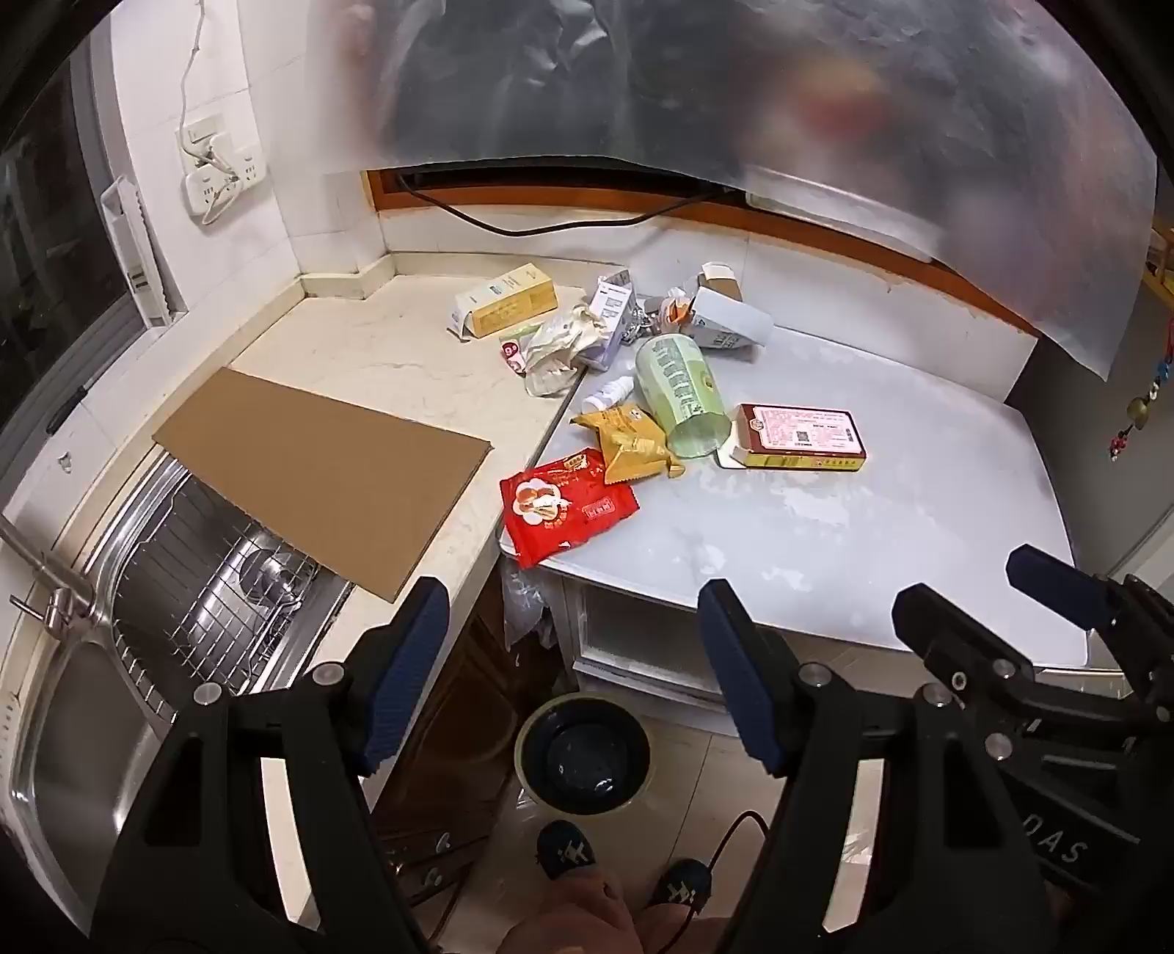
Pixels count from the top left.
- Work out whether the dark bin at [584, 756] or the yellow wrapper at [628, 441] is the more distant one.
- the dark bin
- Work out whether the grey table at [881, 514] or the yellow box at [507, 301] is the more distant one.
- the yellow box
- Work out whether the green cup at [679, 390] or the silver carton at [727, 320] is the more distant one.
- the silver carton
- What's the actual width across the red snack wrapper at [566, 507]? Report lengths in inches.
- 3.5 in
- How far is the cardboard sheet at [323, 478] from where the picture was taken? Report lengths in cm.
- 39.2 cm
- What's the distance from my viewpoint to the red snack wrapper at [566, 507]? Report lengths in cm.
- 34.8 cm
